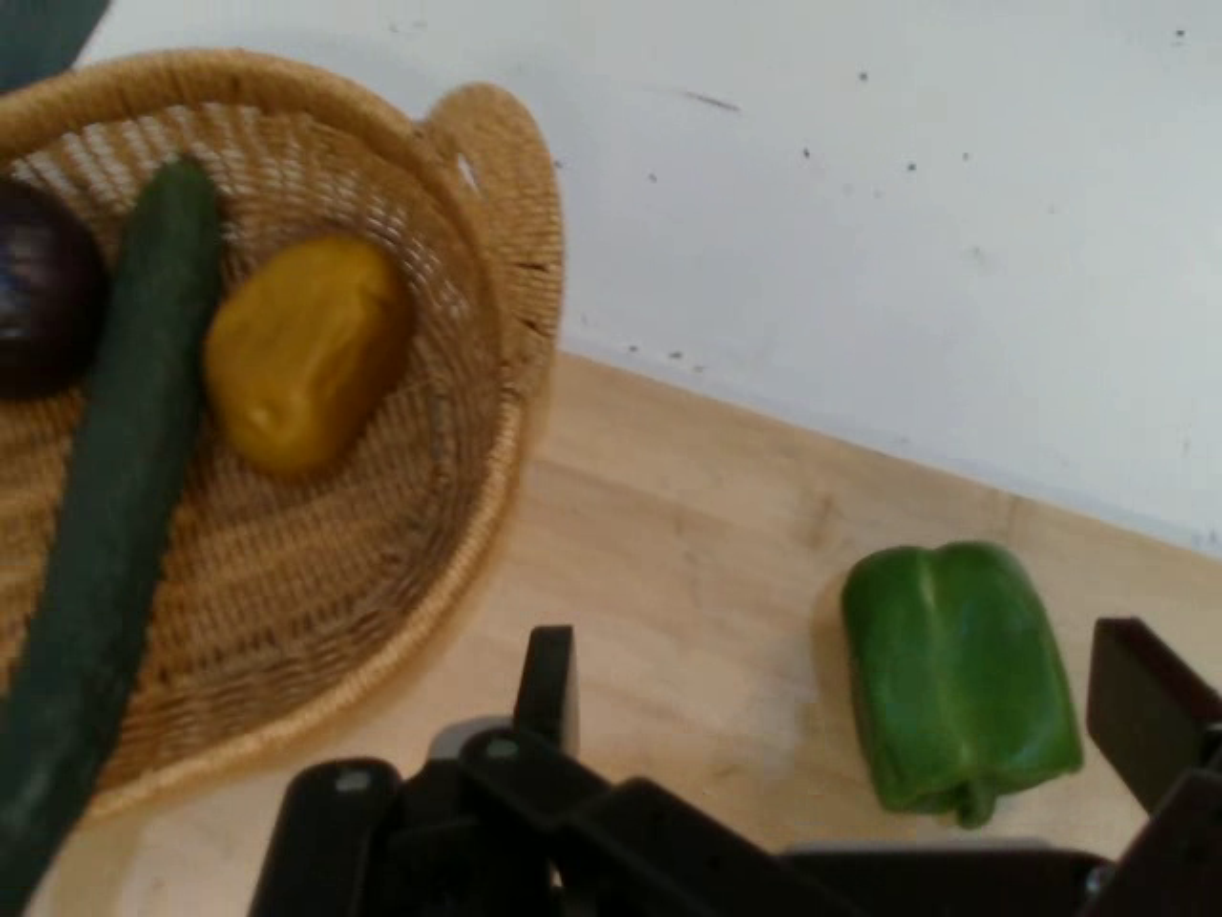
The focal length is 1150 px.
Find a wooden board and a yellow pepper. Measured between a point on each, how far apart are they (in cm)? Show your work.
Wooden board: pixel (669, 575), depth ≈ 42.7 cm
Yellow pepper: pixel (306, 348), depth ≈ 40.5 cm
Offset across the image ≈ 15.2 cm
Depth offset = 42.7 - 40.5 = 2.2 cm
Straight-line distance = √(offset across the image² + depth offset²) = √(15.2² + 2.2²) = 15.4 cm
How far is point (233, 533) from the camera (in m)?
0.441
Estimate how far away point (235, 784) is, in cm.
42.4
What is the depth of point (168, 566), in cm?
44.1
